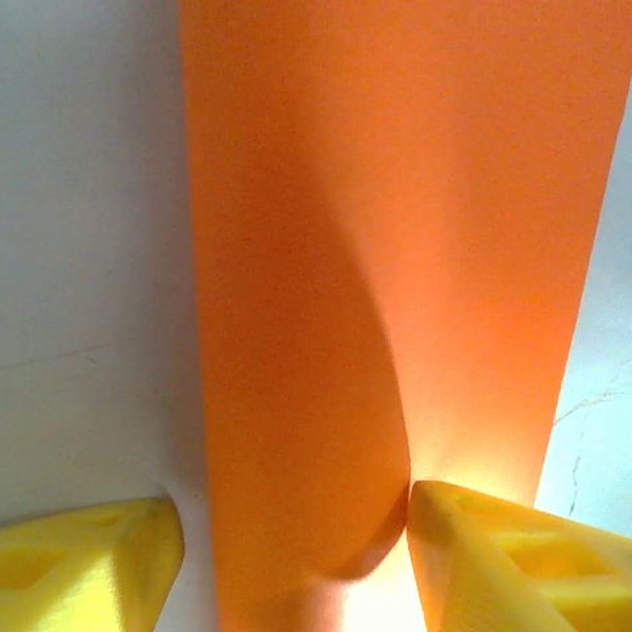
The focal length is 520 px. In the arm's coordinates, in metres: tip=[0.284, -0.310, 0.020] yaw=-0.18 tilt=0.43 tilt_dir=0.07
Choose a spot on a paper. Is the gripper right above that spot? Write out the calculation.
Paper: at (371, 237)
Going straight down, the gripper lands at: (272, 503)
Error right in the image ≈ 0.018 m
Error up in the image ≈ 0.048 m
Image right, in the arm's axes = (cos(yaw), sin(yaw)) = (cos(-0.18), sin(-0.18)) = (0.984, -0.179)
Image up, in the arm's axes = (-sin(yaw), cos(yaw)) = (0.179, 0.984)
Move = error right × image right + error up × image up = 0.018 × (0.984, -0.179) + 0.048 × (0.179, 0.984) = (0.026, 0.044) m
Goal = tip + move = (0.284, -0.310) + (0.026, 0.044) = (0.310, -0.266) m
Distance to move = √(0.026² + 0.044²) = 0.051 m
Lined up (within 0.02 m)? 0.051 ≥ 0.02, so no
